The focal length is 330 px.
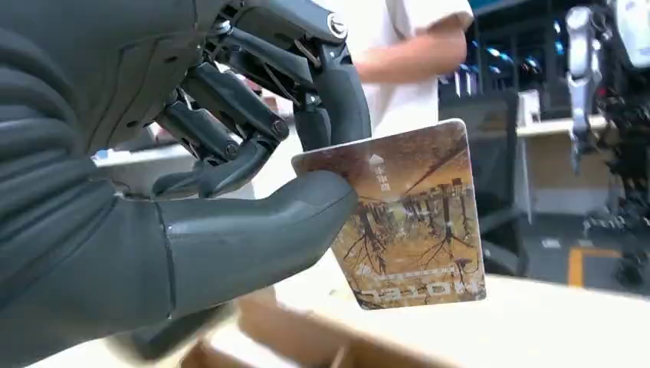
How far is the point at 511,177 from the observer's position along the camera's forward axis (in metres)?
0.90

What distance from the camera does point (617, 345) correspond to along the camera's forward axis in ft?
1.01

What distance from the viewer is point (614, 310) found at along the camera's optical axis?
0.35 m

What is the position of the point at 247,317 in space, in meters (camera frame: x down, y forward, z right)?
(0.092, 0.232, -0.053)

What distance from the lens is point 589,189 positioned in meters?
2.12

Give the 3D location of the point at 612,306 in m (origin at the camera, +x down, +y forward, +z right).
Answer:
(0.130, 0.357, 0.312)

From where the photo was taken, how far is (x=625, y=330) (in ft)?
1.05

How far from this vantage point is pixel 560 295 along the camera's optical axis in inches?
15.08

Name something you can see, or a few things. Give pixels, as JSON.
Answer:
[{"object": "card", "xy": [410, 218]}]

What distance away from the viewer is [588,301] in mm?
368

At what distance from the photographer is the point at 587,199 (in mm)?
2139
